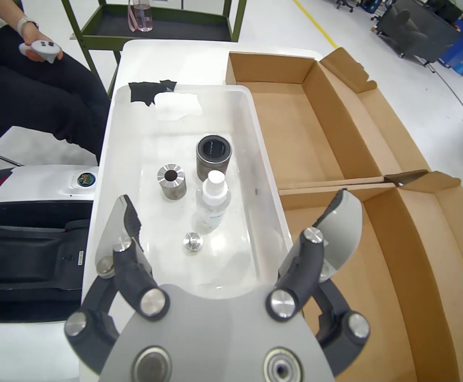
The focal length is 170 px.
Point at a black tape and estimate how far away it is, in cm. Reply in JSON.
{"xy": [146, 92], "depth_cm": 25.0}
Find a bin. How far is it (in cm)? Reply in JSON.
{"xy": [110, 152], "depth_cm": 20.4}
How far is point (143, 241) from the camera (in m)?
0.247
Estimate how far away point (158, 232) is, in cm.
25.5
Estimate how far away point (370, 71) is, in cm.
174.0
